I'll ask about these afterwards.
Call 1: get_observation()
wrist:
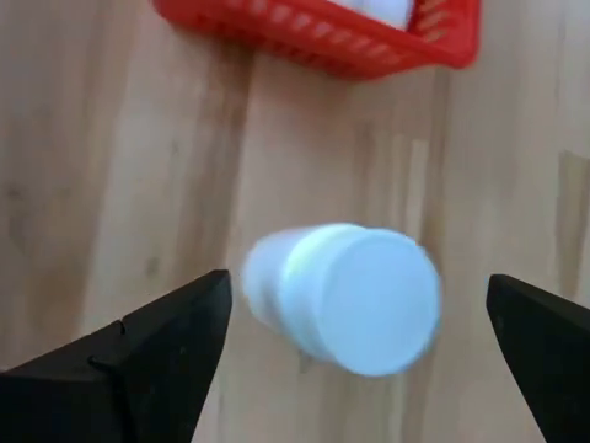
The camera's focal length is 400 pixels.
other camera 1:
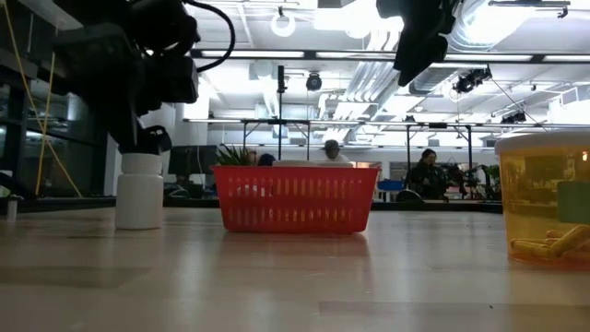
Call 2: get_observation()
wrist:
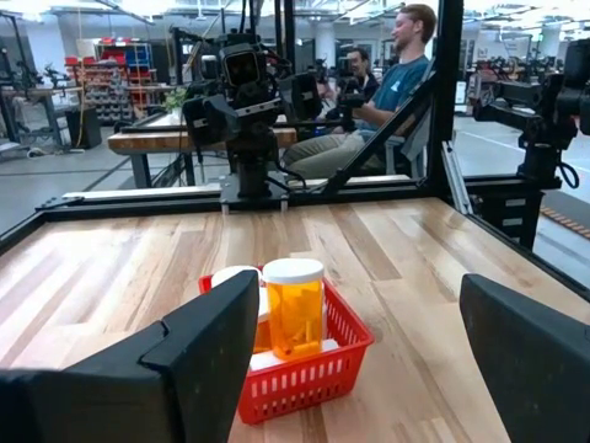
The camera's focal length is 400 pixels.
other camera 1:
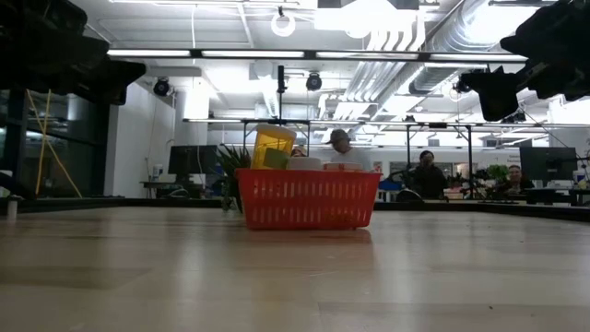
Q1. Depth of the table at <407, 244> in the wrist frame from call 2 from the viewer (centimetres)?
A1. That's 58.0 centimetres.

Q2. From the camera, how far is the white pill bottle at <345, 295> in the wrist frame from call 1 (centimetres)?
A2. Depth: 9.4 centimetres.

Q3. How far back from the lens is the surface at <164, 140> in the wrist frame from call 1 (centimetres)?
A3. 14.9 centimetres from the camera.

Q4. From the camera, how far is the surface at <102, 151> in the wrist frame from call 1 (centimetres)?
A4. 14.3 centimetres or so.

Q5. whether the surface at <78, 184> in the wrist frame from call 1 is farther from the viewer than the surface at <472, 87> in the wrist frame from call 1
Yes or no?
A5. no

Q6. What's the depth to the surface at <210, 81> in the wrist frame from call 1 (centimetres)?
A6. Maybe 15.6 centimetres.

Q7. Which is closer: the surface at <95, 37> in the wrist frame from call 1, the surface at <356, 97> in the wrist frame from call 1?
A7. That's the surface at <95, 37> in the wrist frame from call 1.

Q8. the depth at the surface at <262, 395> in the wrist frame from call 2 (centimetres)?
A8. Depth: 28.3 centimetres.

